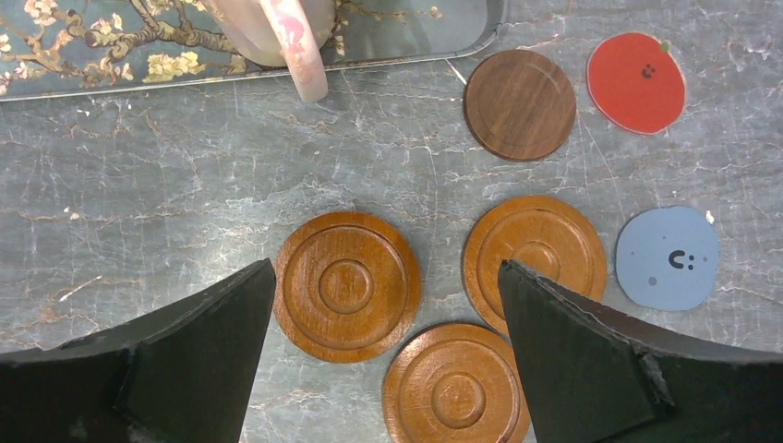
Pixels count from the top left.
Within the frame, could more equal-width items be lined up side by side to the right of the orange coaster at (634,76) than to its left?
Answer: no
Is the orange coaster at (634,76) neither right of the centre nor in the exact middle of the photo?
Answer: no
To slide the grey-blue coaster at (667,258) to the horizontal centre of the photo, which way should it move, right or left?
Answer: left
